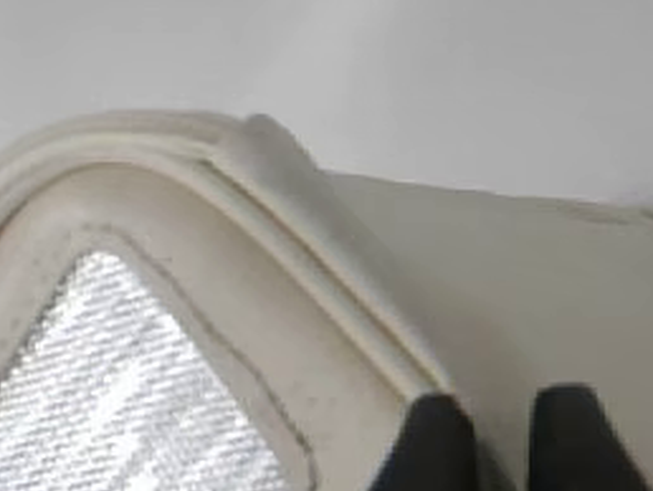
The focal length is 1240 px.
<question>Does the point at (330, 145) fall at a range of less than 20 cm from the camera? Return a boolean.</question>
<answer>False</answer>
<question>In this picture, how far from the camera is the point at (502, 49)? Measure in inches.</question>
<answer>11.4 in</answer>
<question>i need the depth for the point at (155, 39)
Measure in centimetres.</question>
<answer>38.2 cm</answer>
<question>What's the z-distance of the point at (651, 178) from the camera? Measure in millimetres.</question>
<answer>259 mm</answer>
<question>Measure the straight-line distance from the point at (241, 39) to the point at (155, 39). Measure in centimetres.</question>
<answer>3.8 cm</answer>
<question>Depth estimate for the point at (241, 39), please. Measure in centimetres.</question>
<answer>35.6 cm</answer>
